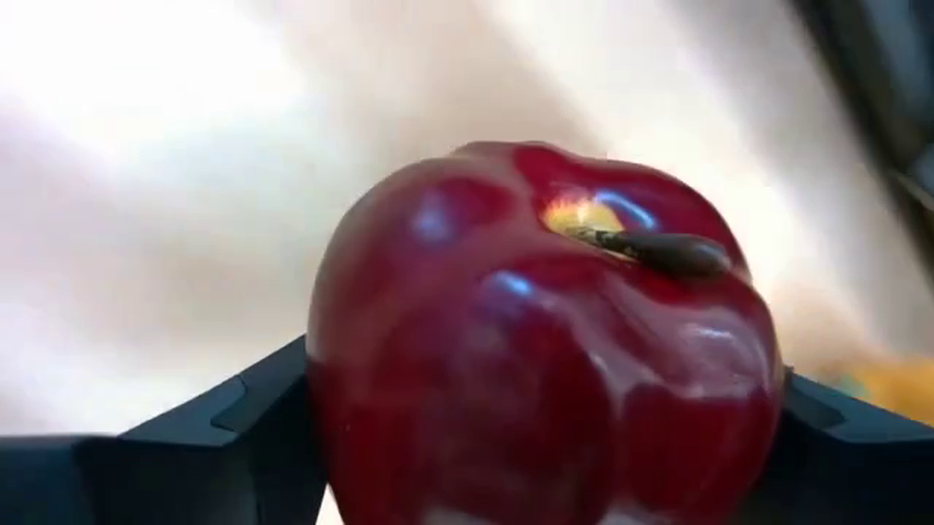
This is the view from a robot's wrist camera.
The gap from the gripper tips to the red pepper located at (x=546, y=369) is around 0.05 metres.
